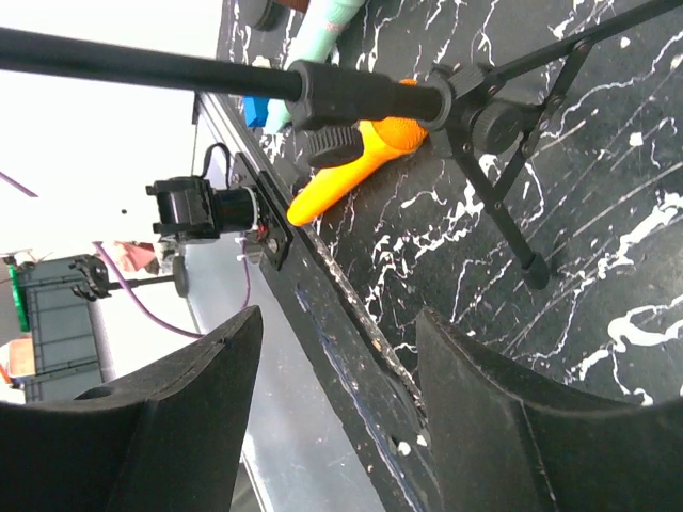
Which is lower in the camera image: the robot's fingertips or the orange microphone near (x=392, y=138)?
In the camera image, the robot's fingertips appear lower than the orange microphone near (x=392, y=138).
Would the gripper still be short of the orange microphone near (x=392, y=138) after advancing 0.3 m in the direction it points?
no
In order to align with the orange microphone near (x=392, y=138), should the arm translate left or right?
Should be right.
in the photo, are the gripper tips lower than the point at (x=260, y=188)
Yes.
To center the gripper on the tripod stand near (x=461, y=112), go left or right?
It's right for the tripod stand near (x=461, y=112).
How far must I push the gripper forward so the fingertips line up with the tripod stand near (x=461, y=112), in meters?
Approximately 0.083 m.
